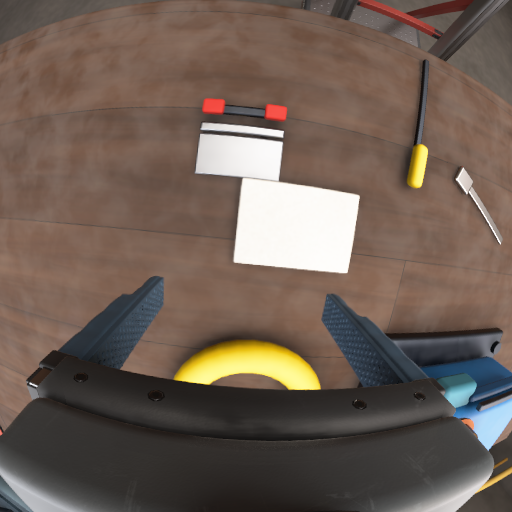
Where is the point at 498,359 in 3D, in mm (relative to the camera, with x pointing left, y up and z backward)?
(-512, -218, -364)

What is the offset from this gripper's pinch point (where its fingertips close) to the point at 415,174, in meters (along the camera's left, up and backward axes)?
(-0.192, 0.128, -0.052)

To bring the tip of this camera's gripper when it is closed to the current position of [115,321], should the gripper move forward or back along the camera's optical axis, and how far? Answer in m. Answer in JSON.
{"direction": "back", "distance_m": 0.088}

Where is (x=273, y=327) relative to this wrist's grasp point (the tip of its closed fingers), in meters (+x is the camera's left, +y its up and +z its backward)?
(-0.030, -0.051, -0.104)

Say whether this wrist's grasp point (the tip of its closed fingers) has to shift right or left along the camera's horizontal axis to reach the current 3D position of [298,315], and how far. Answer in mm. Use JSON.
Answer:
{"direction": "right", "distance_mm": 59}

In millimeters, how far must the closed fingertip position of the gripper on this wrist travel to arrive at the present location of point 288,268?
102

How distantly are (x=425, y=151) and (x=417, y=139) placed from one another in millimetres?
22

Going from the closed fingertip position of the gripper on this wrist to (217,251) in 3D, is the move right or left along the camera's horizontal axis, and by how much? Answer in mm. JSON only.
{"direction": "left", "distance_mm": 33}

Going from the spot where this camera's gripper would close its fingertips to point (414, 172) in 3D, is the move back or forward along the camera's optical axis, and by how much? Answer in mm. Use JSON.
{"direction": "forward", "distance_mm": 53}

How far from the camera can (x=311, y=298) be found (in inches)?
11.96

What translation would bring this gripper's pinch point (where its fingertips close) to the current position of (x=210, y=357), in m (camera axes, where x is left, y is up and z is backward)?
(0.042, -0.078, -0.073)

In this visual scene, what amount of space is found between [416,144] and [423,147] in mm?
15

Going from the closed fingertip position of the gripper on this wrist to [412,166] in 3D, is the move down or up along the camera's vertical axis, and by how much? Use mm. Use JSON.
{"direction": "up", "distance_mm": 139}

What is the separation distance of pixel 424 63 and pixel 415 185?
18.3 cm

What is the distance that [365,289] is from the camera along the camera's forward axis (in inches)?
12.03

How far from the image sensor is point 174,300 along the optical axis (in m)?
0.296

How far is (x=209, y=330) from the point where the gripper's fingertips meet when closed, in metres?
0.124

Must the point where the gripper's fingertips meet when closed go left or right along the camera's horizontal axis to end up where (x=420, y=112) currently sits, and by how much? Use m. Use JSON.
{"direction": "right", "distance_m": 0.214}

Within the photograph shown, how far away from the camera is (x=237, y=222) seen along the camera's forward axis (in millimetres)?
274

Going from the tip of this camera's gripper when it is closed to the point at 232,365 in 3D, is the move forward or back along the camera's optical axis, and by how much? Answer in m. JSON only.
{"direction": "forward", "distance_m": 0.069}
